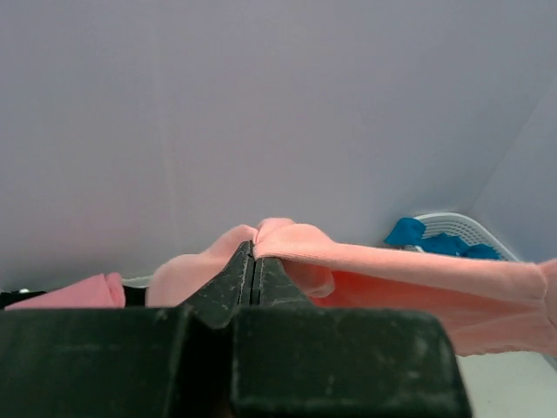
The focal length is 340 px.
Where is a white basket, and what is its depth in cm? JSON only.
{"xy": [453, 224], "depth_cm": 95.4}
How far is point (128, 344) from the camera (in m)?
0.032
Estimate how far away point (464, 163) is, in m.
0.853
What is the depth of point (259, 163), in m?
0.709
